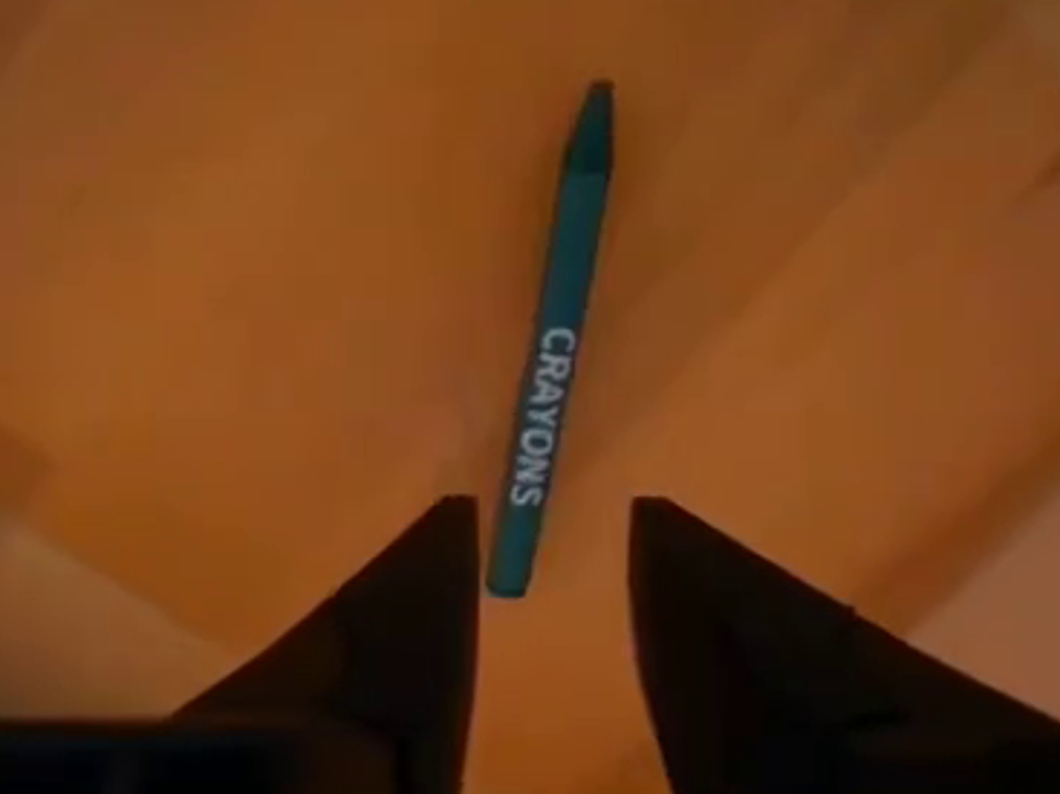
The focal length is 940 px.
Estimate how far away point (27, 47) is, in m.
0.139
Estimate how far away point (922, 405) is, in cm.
15.5
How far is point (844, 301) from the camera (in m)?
0.150
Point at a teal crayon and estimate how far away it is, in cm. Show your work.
Location: (553, 359)
Opposite edges: (506, 594), (605, 81)
Size in the image = √((605 - 506)² + (594 - 81)²) = 522 px
Actual size ≈ 8.8 cm
Depth = focal length · actual size / size in the image = 940 · 8.8 / 522 = 15.8 cm
